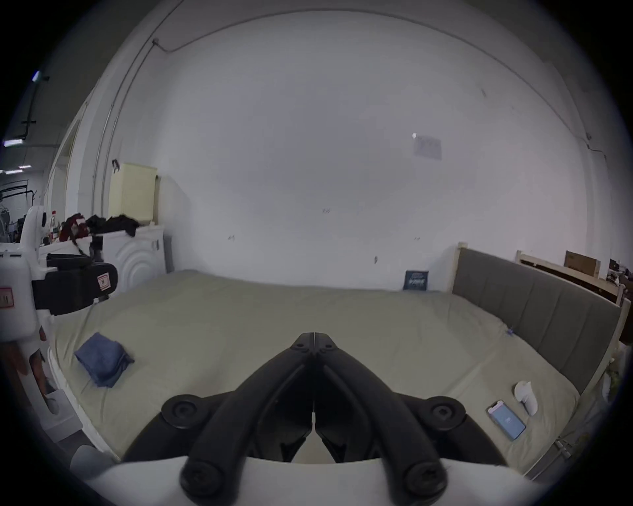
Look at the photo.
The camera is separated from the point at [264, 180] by 1.121 meters.
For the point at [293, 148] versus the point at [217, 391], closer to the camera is the point at [217, 391].
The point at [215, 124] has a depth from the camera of 1.069 meters.
